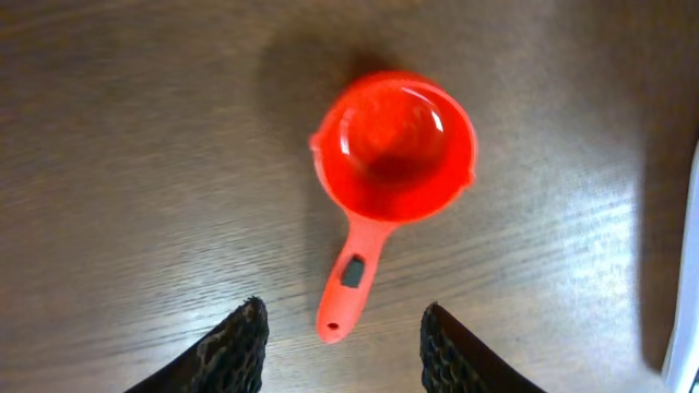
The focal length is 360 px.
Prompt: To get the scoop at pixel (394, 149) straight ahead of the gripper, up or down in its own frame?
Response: up

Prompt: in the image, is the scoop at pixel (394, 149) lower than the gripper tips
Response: nope

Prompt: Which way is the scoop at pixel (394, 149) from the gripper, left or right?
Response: right

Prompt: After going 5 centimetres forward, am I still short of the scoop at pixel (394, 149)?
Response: yep

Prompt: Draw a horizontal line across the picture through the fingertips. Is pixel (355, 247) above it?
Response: yep

